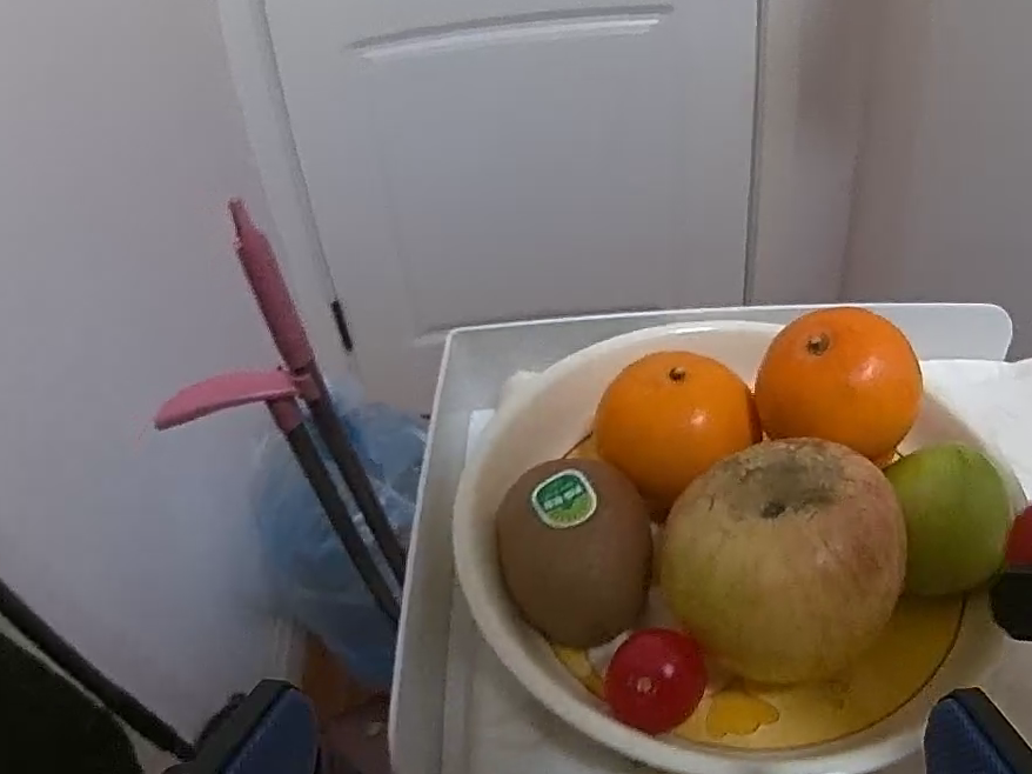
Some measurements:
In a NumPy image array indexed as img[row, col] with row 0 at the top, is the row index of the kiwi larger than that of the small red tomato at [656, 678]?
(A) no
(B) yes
A
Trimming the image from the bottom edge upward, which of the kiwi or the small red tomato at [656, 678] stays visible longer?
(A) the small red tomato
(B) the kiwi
B
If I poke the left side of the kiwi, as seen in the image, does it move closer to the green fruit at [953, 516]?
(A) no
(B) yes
B
